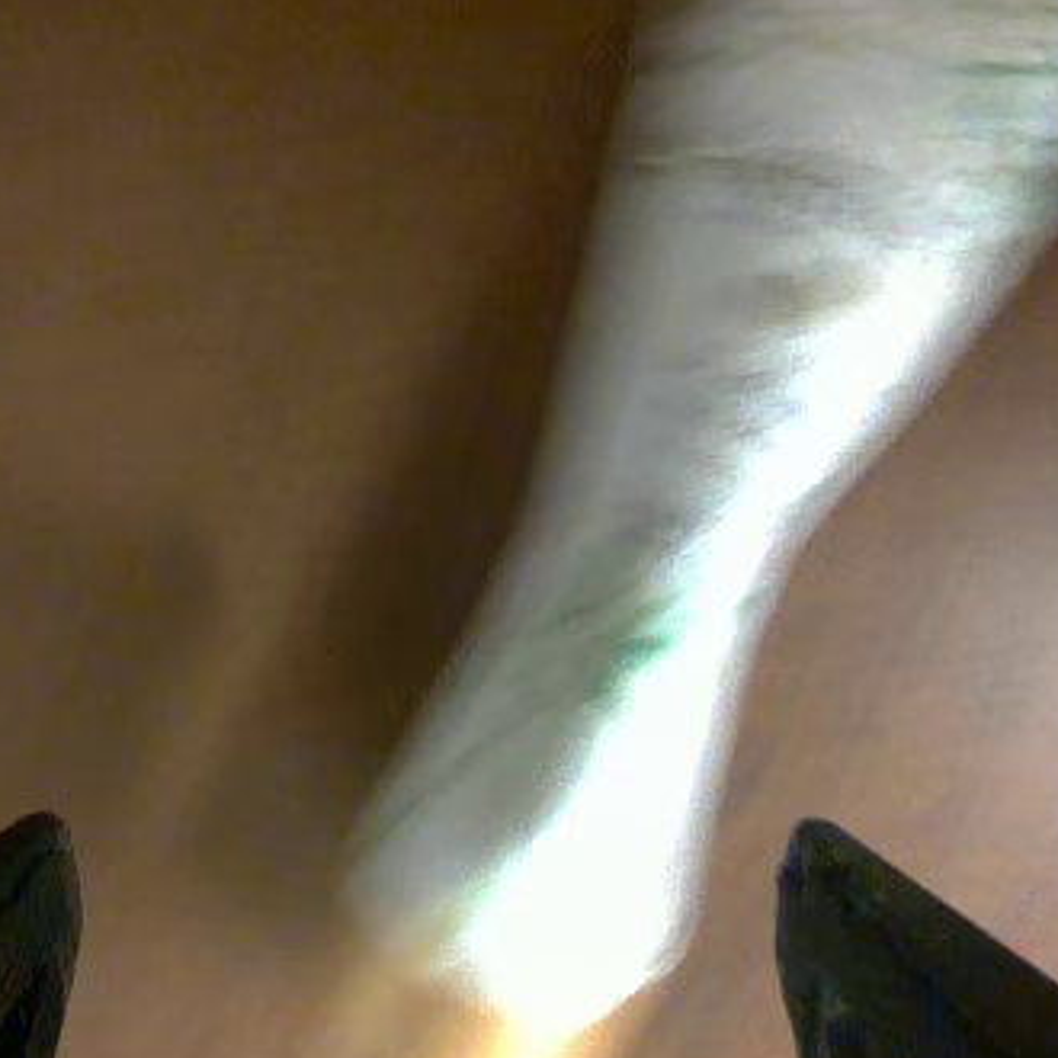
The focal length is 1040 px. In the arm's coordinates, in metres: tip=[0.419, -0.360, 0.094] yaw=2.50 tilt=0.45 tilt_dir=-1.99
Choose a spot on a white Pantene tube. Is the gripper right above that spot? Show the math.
White Pantene tube: pixel (902, 65)
Spot straight below the gripper: (478, 684)
Gap right in the image ≈ 0.065 m
Gap up in the image ≈ 0.100 m
Image right, in the arm's axes = (cos(yaw), sin(yaw)) = (cos(2.50), sin(2.50)) = (-0.801, 0.598)
Image up, in the arm's axes = (-sin(yaw), cos(yaw)) = (-0.598, -0.801)
Move = gap right * image right + gap up * image up = 0.065 * (-0.801, 0.598) + 0.100 * (-0.598, -0.801) = (-0.112, -0.041) m
Goal = tip + move = (0.419, -0.360) + (-0.112, -0.041) = (0.307, -0.401) m
Distance to move = sqrt((-0.112)^2 + (-0.041)^2) = 0.119 m
Lined up (within 0.02 m)? 0.119 >= 0.02, so no
